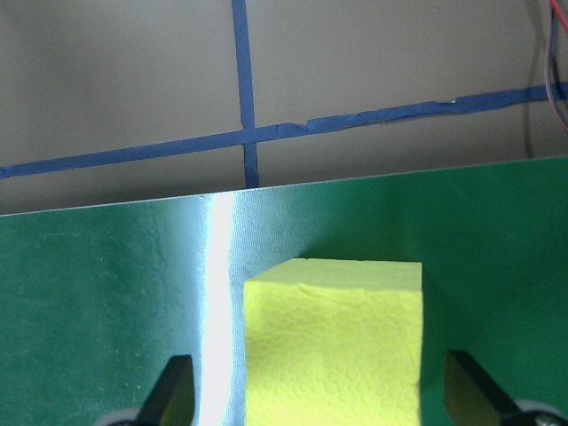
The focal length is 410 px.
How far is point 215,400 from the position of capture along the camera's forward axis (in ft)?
0.694

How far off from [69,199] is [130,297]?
0.484ft

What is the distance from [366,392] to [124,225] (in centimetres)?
15.9

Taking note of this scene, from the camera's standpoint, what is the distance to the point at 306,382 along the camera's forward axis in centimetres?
13.8

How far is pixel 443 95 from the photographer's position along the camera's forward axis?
0.242 meters

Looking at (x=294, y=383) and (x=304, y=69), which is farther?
(x=304, y=69)

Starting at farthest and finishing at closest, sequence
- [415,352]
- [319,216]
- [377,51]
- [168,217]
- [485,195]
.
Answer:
[377,51] > [168,217] > [319,216] > [485,195] > [415,352]

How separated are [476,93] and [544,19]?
5.1 centimetres

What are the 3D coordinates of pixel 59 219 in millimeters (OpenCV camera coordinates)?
(-134, 4, 242)

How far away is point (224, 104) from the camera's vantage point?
0.937 ft

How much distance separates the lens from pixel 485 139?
235 mm

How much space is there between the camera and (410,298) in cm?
12.8

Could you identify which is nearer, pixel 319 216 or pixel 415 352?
pixel 415 352

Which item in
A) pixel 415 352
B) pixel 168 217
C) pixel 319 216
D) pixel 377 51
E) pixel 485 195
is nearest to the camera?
pixel 415 352

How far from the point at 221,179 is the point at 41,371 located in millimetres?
163

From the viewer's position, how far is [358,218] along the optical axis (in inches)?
7.38

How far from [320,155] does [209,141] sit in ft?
0.269

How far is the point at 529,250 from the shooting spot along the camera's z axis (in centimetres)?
16.6

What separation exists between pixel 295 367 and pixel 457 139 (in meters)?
0.169

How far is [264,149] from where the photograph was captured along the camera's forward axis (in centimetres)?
27.7

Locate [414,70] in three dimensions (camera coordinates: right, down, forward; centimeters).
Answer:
(7.6, -8.5, 24.6)

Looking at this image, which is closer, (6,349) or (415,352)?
(415,352)

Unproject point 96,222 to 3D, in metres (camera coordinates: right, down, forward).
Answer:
(-0.109, 0.006, 0.234)
